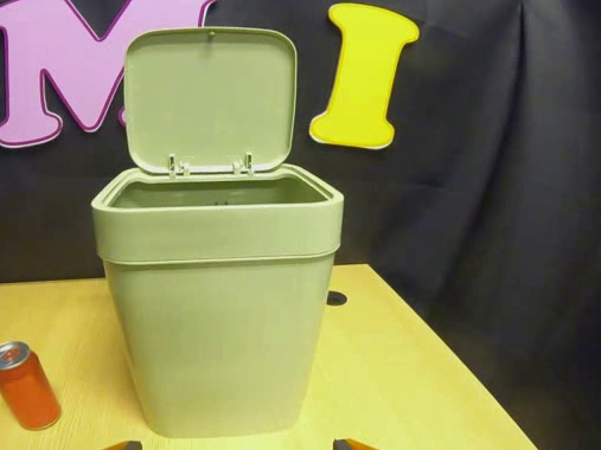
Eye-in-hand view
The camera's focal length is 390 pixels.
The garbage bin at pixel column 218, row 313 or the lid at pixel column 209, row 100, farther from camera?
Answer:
lid
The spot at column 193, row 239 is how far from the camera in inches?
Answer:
9.8
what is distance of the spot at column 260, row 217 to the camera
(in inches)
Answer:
10.1
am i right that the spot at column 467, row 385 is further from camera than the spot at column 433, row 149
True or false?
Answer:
False
